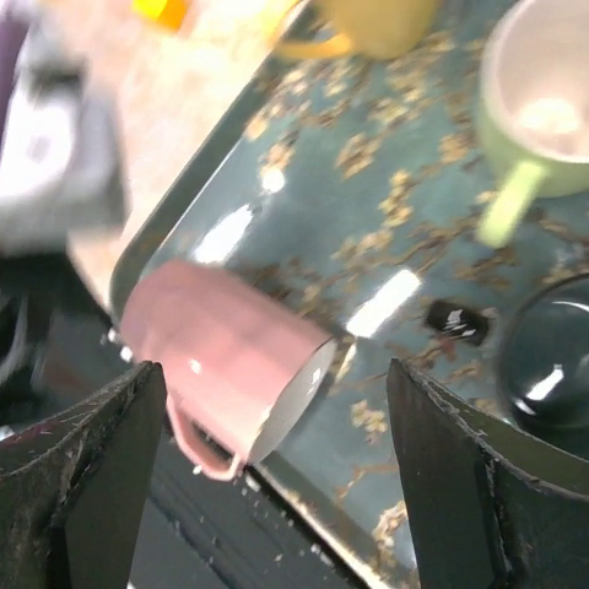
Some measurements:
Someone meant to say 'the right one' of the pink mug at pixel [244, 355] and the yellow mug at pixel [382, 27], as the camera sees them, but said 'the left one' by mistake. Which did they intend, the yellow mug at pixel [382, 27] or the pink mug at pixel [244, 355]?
The yellow mug
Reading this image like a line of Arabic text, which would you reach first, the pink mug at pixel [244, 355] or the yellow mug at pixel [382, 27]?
The yellow mug
